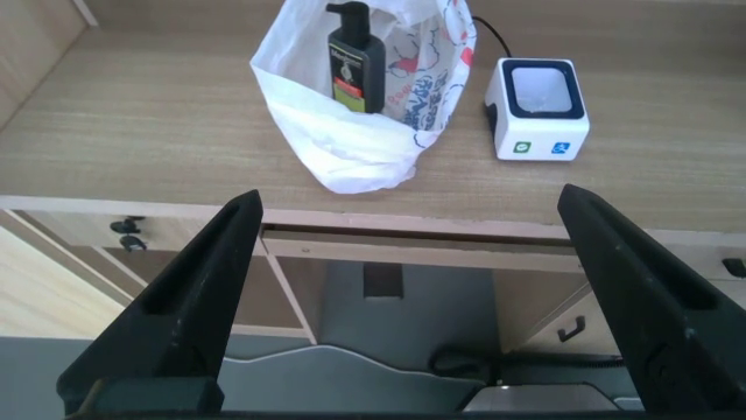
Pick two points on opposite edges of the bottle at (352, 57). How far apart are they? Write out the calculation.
Physical size ≈ 6.2 cm
Endpoints: (330, 59), (385, 56)
Size in the image = sqrt((385 - 330)^2 + (59 - 56)^2) = 55 px
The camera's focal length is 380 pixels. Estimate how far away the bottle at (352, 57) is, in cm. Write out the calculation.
Distance from the camera = focal length * physical size / size in the image = 380 * 6.2 / 55 = 42.8 cm
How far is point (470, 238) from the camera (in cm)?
47.4
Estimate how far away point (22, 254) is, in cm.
55.9
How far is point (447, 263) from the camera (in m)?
0.53
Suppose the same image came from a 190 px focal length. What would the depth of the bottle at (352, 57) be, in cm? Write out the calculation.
Distance from the camera = focal length * physical size / size in the image = 190 * 6.2 / 55 = 21.4 cm
